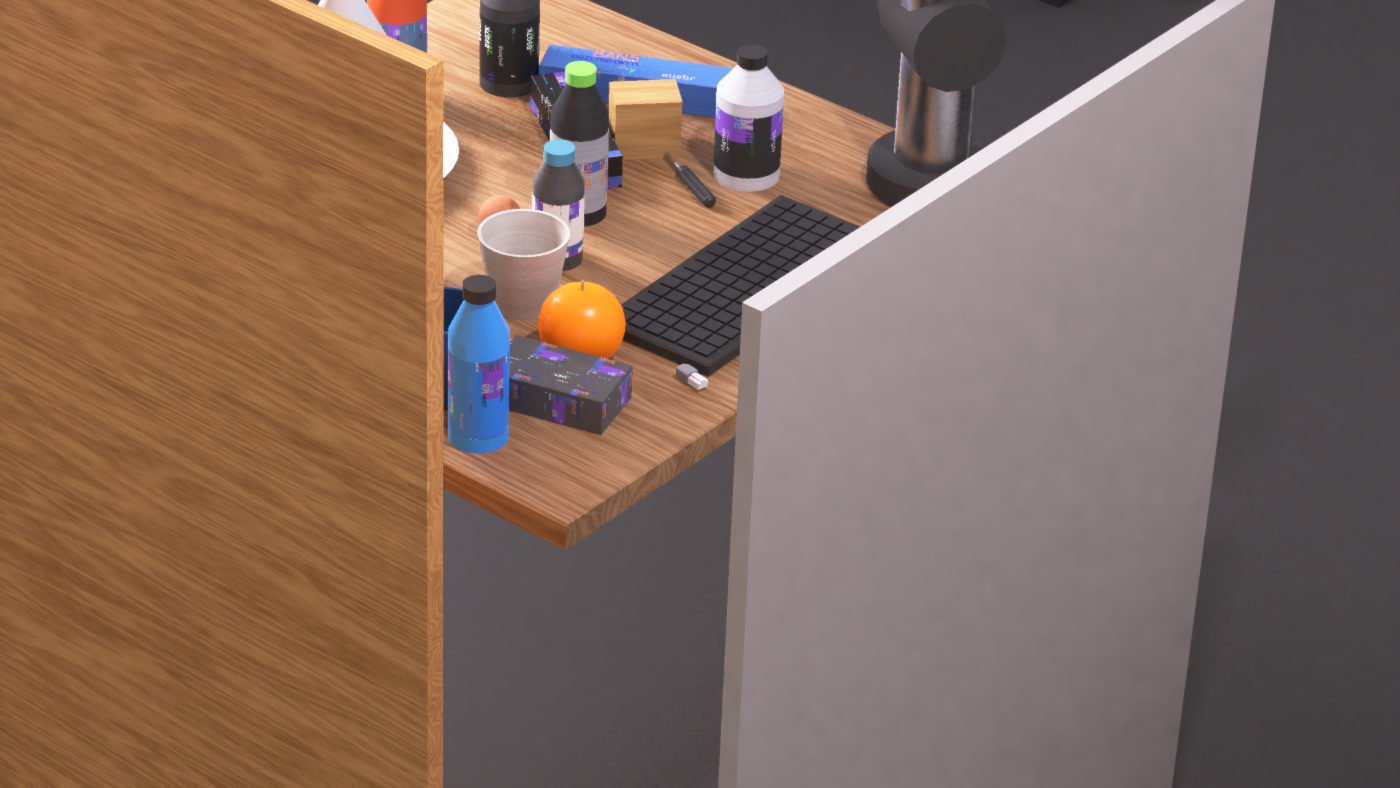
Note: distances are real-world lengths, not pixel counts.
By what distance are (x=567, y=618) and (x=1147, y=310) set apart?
1.088 meters

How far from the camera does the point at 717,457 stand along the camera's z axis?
4.910 meters

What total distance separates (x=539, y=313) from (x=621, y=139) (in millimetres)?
315

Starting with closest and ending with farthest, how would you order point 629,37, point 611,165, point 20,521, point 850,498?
point 850,498 → point 20,521 → point 611,165 → point 629,37

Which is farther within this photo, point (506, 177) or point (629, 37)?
point (629, 37)

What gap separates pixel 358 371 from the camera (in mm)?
3267

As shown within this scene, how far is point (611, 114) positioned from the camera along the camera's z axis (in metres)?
4.024

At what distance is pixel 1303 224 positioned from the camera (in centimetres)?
543.5

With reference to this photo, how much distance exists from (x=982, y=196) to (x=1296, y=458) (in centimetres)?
163.4

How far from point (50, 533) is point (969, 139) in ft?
3.284

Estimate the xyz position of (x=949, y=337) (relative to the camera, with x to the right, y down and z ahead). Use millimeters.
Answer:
(219, -50, 3470)

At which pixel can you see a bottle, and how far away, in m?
(478, 370), 3.524 m

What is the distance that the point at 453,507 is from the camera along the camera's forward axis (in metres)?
4.800

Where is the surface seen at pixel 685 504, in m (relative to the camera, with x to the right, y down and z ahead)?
(-0.018, 0.135, 4.823)

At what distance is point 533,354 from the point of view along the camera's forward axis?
11.962 feet

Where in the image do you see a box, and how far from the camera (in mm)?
(566,385), 3605 mm

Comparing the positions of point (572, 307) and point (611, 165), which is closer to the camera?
point (572, 307)

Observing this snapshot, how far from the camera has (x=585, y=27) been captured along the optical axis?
4.257 metres

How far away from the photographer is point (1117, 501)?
12.712 ft
